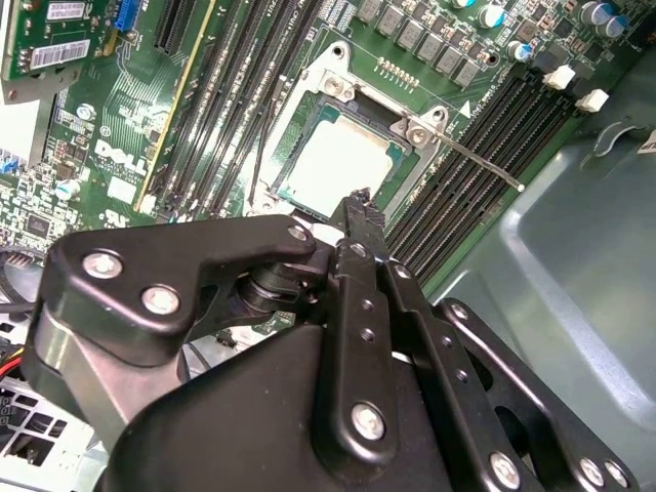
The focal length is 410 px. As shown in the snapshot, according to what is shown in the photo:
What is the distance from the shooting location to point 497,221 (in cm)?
22.4

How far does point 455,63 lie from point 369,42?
39 millimetres

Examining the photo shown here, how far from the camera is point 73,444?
0.236 m

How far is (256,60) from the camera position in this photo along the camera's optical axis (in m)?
0.181

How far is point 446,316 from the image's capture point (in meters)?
0.121

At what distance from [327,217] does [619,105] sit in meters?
0.146

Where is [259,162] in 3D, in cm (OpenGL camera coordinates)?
(-3.4, 4.1, -20.5)

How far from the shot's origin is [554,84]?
6.66 inches

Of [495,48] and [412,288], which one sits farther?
[495,48]

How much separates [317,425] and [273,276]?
2.05 inches

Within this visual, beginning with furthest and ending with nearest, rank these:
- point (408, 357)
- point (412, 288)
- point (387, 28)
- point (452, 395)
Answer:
1. point (387, 28)
2. point (412, 288)
3. point (408, 357)
4. point (452, 395)

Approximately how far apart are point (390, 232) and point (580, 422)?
0.464ft

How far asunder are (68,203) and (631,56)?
11.35 inches

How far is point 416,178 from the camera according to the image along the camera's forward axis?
21.1 cm

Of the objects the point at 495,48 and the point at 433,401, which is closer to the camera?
the point at 433,401

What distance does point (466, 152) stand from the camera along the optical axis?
19.5 centimetres

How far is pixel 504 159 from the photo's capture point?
20.3 centimetres

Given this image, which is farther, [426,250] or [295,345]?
[426,250]

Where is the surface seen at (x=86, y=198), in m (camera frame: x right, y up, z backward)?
(-0.130, 0.024, -0.218)

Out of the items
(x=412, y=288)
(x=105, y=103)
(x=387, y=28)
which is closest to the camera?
(x=412, y=288)

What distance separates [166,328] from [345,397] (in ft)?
0.104

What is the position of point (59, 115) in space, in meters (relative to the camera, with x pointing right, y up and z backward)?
(-0.130, 0.062, -0.196)

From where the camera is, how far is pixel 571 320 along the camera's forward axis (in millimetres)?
159
